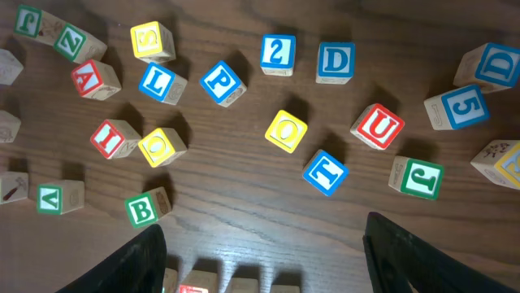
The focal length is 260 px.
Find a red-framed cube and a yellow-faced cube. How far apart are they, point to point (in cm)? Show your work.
Red-framed cube: pixel (116, 137), depth: about 26.2 cm
Yellow-faced cube: pixel (286, 131), depth: about 23.7 cm
Offset in the image plane: about 16.7 cm
Depth offset = 26.2 - 23.7 = 2.5 cm
Total distance = sqrt(offset in the image plane^2 + depth offset^2) = sqrt(16.7^2 + 2.5^2) = 16.9 cm
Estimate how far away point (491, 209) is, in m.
0.241
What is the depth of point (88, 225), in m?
0.304
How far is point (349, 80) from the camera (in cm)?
25.6
